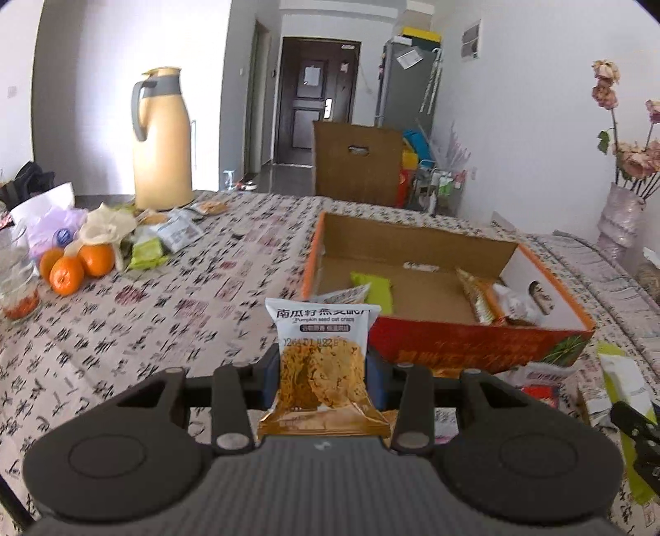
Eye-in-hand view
- How far back from the lens is point <484, 104>?
- about 158.8 centimeters
- Compute the depth of point <335, 163> in camera coordinates.
- about 115.6 centimeters
- How far is point <552, 225> located from point <335, 163>?
- about 94.1 centimeters
- Not the pixel distance, the real one: how far is point <366, 291> from point <337, 100>?
- about 464.0 centimeters
- What depth would a depth sensor at the camera report for point <552, 225>?
- about 101.0 centimeters
